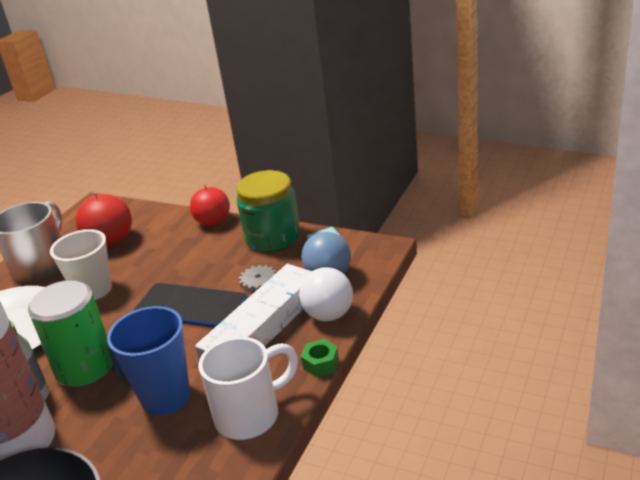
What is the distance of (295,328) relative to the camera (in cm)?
96.5

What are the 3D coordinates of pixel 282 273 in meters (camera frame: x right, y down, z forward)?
(-0.049, 0.044, 1.007)

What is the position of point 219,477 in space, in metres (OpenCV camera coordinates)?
(-0.103, 0.242, 0.780)

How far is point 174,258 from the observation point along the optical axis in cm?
113.2

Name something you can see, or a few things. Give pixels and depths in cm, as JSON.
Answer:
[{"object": "phone", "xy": [194, 303], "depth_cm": 102.0}, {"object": "nut", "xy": [319, 352], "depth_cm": 91.0}]

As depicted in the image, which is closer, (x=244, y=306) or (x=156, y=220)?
(x=244, y=306)

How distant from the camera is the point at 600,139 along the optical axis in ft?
9.245

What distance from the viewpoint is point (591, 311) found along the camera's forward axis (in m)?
2.121

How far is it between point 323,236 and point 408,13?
1736mm

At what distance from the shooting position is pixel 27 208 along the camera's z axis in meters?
1.154

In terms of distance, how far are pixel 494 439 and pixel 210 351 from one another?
114.9 cm

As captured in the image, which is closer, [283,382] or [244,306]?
[283,382]

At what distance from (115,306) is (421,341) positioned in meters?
1.204

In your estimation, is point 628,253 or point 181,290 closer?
point 181,290

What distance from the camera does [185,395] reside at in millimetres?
870

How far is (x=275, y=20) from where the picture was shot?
1977mm

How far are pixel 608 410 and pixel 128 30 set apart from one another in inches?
114.59

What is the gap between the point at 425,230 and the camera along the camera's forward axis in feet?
8.391
